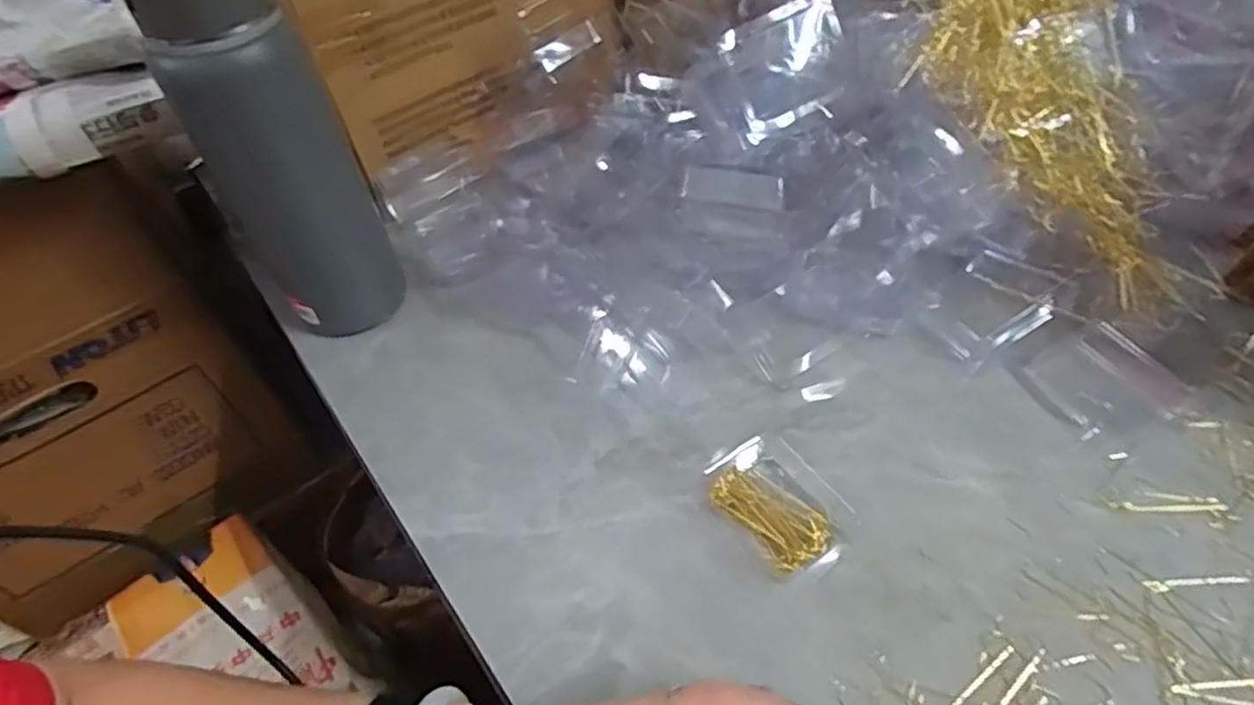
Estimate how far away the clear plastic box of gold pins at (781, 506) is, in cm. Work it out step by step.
Endpoints: (726, 452), (833, 561)
True span: about 8.9 cm
Apparent span = sqrt((833 - 726)^2 + (561 - 452)^2) = 153 px
Focal length: about 690 px
Depth = focal length * true span / apparent span = 690 * 8.9 / 153 = 40.1 cm
